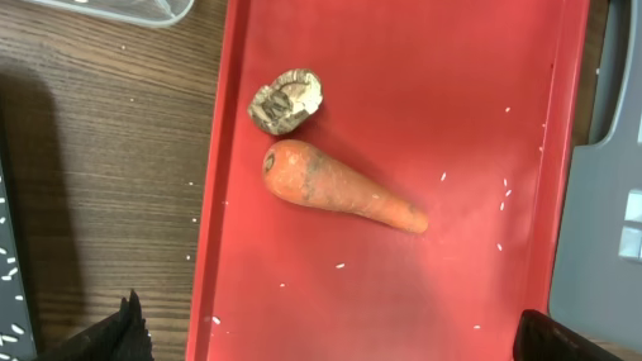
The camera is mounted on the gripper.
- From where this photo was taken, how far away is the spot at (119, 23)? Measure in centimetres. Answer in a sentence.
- The distance from the camera to the spot at (119, 23) is 22.8 cm.
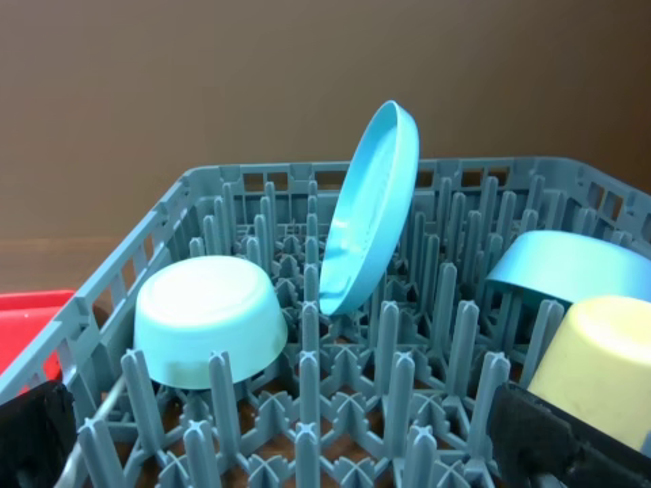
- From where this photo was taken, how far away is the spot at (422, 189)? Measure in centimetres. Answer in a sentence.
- The distance from the camera to the spot at (422, 189) is 60.1 cm.
